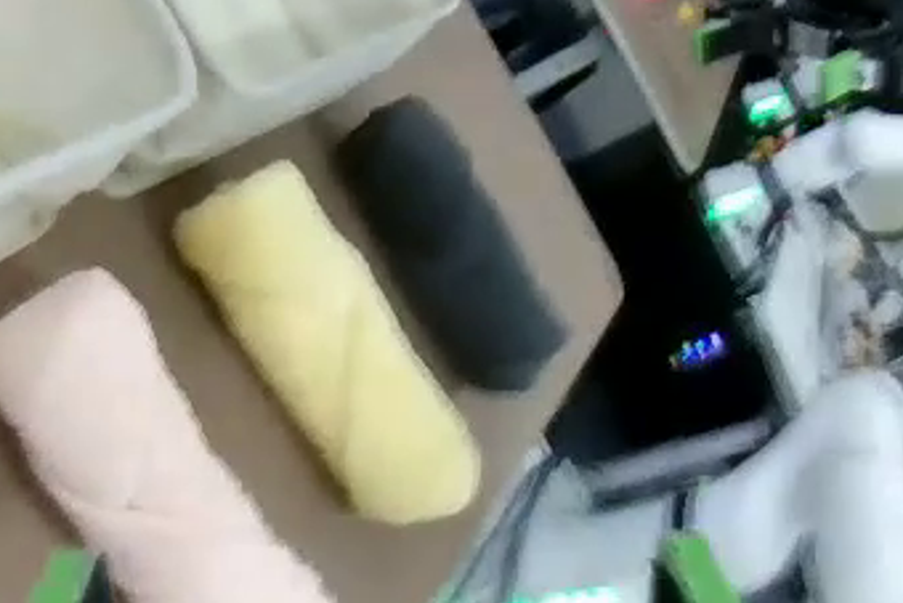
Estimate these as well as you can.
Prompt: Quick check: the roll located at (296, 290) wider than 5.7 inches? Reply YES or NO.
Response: NO.

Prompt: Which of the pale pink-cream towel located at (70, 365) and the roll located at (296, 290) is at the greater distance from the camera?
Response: The roll.

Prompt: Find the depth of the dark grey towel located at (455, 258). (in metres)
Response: 0.65 metres.

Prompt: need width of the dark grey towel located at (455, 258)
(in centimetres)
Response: 9 centimetres.

